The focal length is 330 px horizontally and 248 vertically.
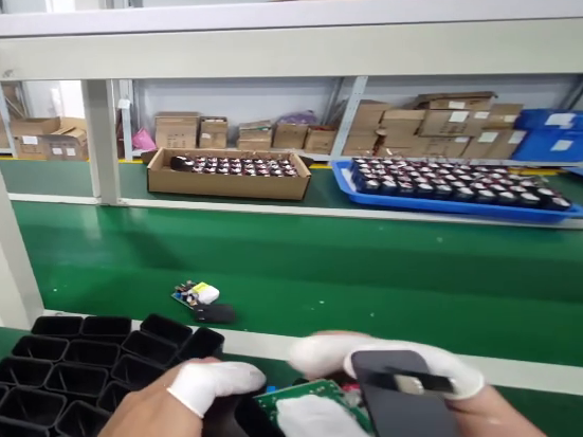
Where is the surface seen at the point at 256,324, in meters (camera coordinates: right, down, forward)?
(-0.048, 0.187, 0.482)

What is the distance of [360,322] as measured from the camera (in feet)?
1.781

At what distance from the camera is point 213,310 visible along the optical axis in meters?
0.470

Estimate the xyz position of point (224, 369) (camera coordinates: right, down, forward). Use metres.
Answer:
(-0.032, 0.096, 0.169)

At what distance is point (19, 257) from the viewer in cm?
29.4

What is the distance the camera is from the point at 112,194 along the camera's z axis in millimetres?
713

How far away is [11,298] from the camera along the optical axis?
0.309 meters

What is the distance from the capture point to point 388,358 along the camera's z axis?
0.510ft

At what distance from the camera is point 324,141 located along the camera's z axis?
3.547 metres

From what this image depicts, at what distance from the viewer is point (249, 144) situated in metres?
3.141

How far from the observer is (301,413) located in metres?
0.167
